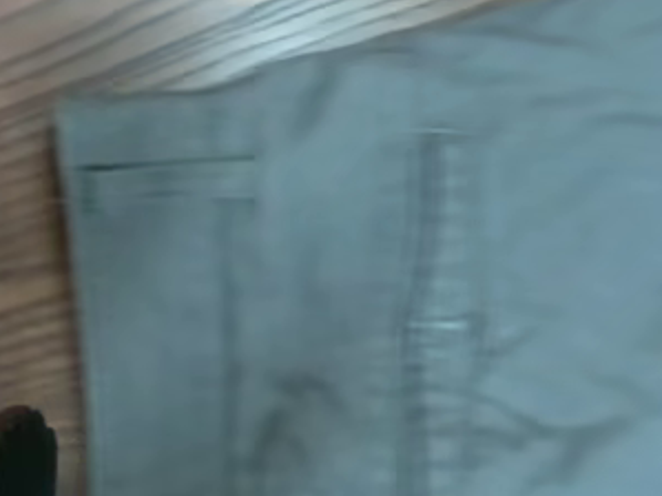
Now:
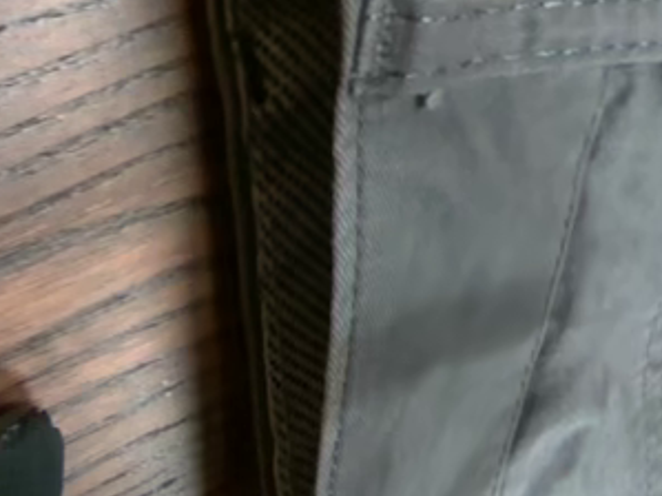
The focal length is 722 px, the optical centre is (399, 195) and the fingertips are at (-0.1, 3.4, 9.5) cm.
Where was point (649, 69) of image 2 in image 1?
[240, 201]
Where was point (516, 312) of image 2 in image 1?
[195, 323]
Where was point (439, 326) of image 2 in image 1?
[147, 325]
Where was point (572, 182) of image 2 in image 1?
[208, 255]
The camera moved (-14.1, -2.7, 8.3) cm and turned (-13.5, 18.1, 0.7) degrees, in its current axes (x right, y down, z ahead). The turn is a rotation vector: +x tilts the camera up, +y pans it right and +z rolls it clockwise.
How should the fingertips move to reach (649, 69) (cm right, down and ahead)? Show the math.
Same point in image 1: (240, 201)
Lens distortion: small
Corrected for the turn = (240, 201) rotated by (13.5, -18.1, -0.7) degrees = (-38, 19)
Shift in x = -38 - 649 = -687 px
Pixels from centre = -38 - 399 = -437 px
Depth = (focal length * move right - pixels from centre * move ahead) / shift = (722 * (-14.1) - (-437) * 8.3) / (-687) = (-10180.2 - (-3627.1)) / (-687) = -6553.1 / (-687) = 9.5 cm
Right of the camera = (x - centre x) * depth / focal length = (649 - 399) * 9.5 / 722 = 3.3 cm
Down from the camera = (y - centre y) * depth / focal length = (69 - 195) * 9.5 / 722 = -1.7 cm
From the fingertips = (right, down, depth) - fingertips = (3.3, -1.7, 9.5) - (-0.1, 3.4, 9.5) = (3.4, -5.1, 0.0) cm
Between the fingers? no
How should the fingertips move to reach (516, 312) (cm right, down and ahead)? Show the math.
Same point in image 1: (195, 323)
Lens distortion: small
Corrected for the turn = (195, 323) rotated by (13.5, -18.1, -0.7) degrees = (-80, 161)
Shift in x = -80 - 516 = -596 px
Pixels from centre = -80 - 399 = -479 px
Depth = (focal length * move right - pixels from centre * move ahead) / shift = (722 * (-14.1) - (-479) * 8.3) / (-596) = (-10180.2 - (-3975.7)) / (-596) = -6204.5 / (-596) = 10.4 cm
Right of the camera = (x - centre x) * depth / focal length = (516 - 399) * 10.4 / 722 = 1.7 cm
Down from the camera = (y - centre y) * depth / focal length = (312 - 195) * 10.4 / 722 = 1.7 cm
From the fingertips = (right, down, depth) - fingertips = (1.7, 1.7, 10.4) - (-0.1, 3.4, 9.5) = (1.8, -1.7, 0.9) cm
Between the fingers? no
